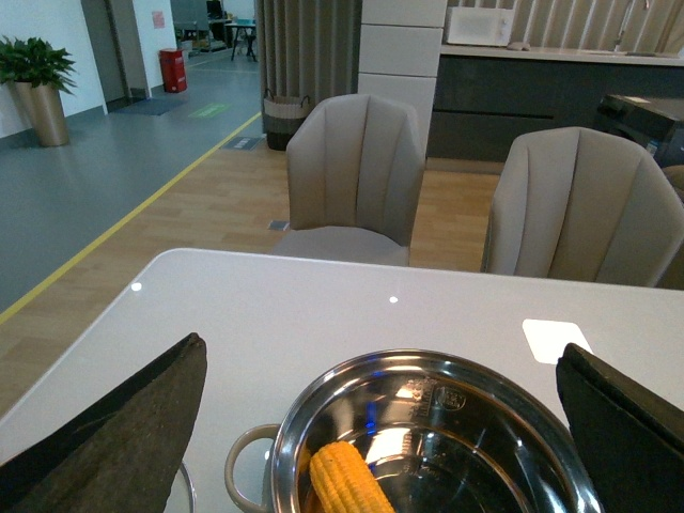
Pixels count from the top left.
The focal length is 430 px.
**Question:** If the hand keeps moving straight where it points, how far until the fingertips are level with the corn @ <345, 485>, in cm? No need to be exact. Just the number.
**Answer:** 12

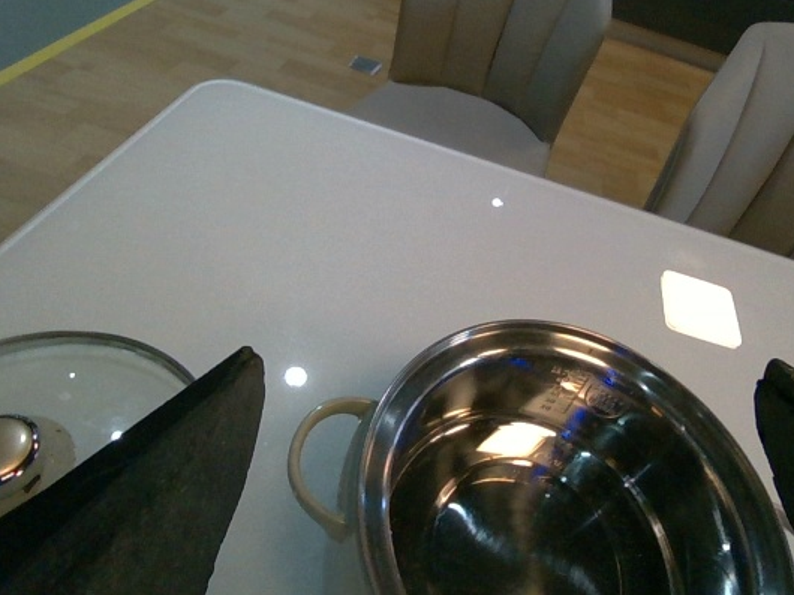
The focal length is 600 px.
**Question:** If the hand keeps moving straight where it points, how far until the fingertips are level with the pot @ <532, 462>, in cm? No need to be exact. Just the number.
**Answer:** 21

